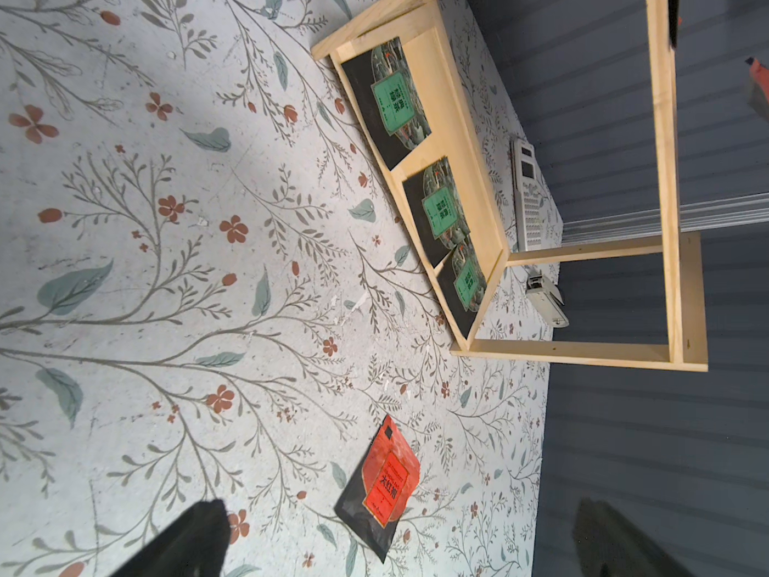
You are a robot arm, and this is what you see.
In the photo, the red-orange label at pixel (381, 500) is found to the left of the gripper.
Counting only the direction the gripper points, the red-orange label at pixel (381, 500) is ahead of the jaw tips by 6.1 in.
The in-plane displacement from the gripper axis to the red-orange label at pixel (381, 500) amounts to 0.5 in to the left and 7.7 in down.
